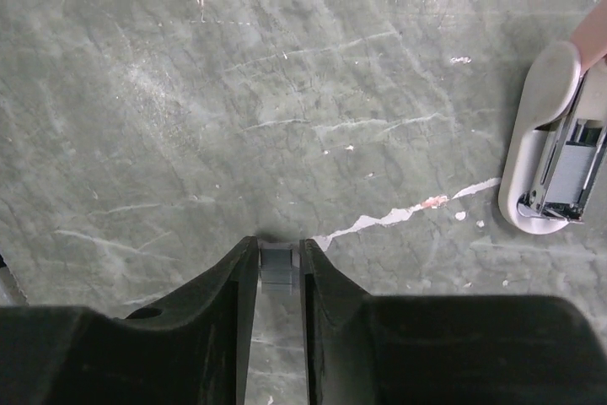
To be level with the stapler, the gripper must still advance 1.6 centimeters.
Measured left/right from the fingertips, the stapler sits 9.7 centimeters to the right.
